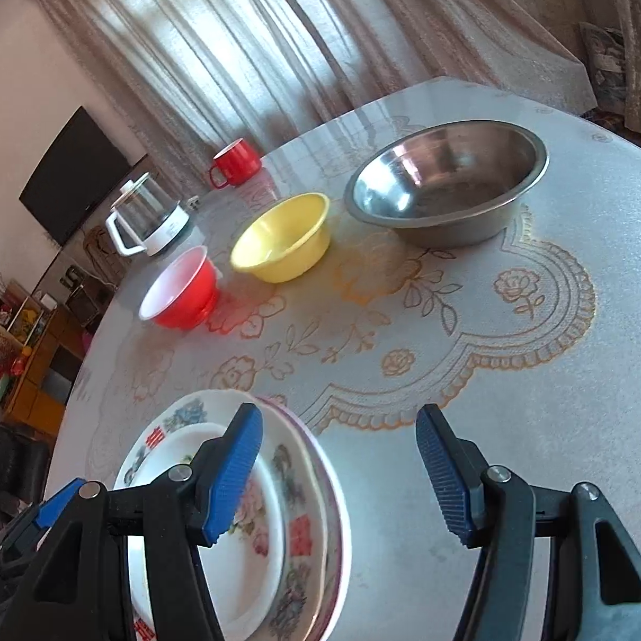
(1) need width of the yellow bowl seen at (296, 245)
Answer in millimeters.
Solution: Probably around 96 millimeters.
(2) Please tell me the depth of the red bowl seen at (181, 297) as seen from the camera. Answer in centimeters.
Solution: Approximately 31.0 centimeters.
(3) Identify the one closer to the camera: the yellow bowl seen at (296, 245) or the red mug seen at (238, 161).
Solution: The yellow bowl is closest.
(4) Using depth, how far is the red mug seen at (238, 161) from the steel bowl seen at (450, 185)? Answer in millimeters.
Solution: Roughly 515 millimeters.
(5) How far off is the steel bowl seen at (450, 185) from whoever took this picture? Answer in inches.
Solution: It's 10.5 inches away.
